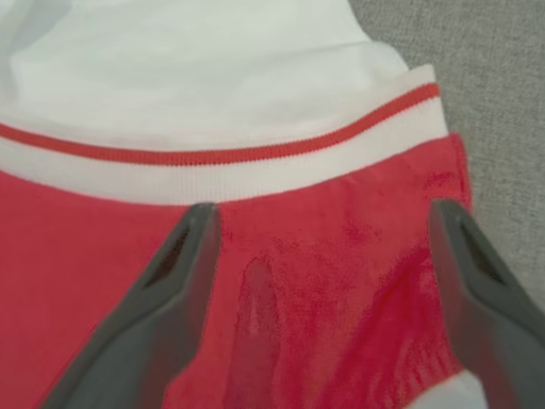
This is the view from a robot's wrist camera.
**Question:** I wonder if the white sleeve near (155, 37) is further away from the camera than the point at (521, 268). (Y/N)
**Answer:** Y

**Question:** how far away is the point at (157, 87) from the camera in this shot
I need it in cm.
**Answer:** 16.6 centimetres

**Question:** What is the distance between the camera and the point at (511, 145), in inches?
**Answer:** 5.7 inches

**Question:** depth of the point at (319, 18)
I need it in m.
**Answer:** 0.170 metres

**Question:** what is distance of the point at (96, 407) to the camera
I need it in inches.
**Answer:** 2.6 inches

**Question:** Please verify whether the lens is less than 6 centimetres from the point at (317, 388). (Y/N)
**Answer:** N

